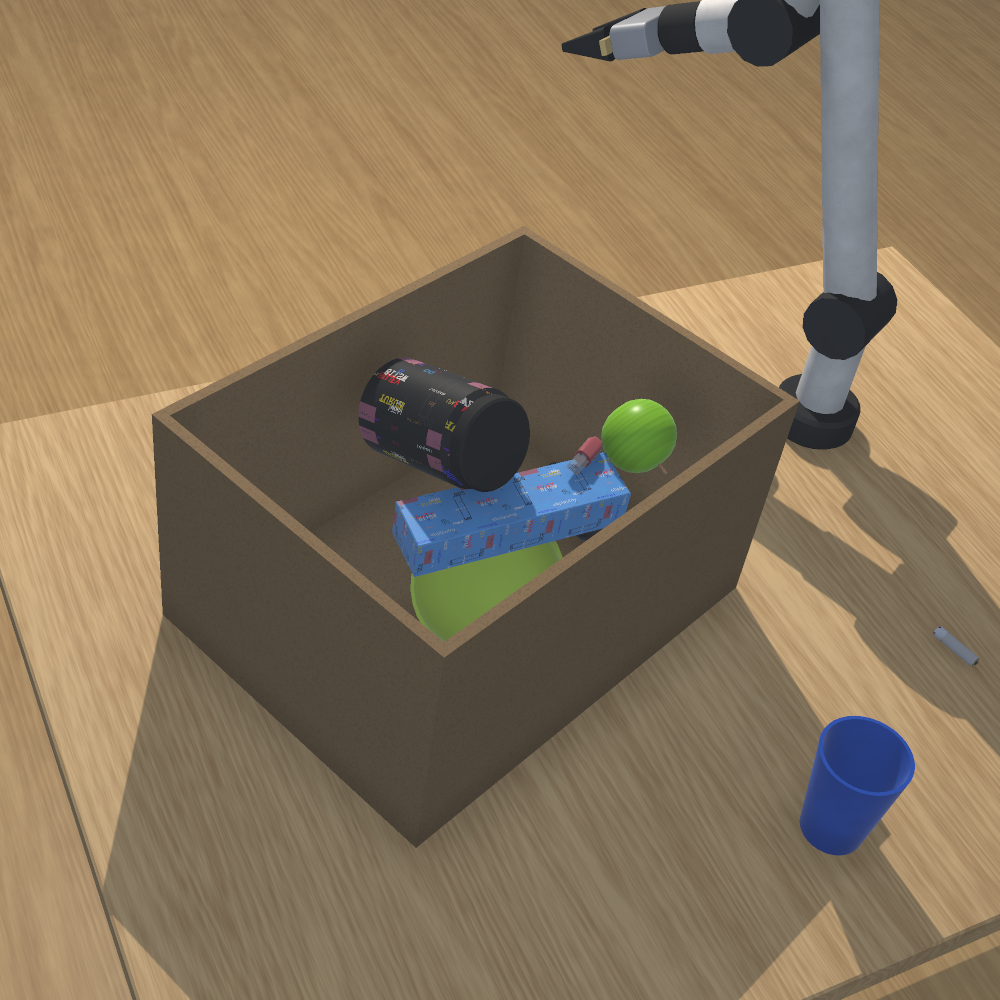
[INFO] farther-by the box at pixel (508,515) vs pixel (454,710): 16.2 cm.
[INFO] range to the jar at pixel (444,424): 113.9 cm.
[INFO] pixel (610,404) camera depth: 132.3 cm.
[INFO] Euclidean the plug at pixel (585,455)–the box at pixel (508,515): 8.6 cm.
[INFO] the battery at pixel (956,646)–the jar at pixel (444,424) distance: 50.5 cm.
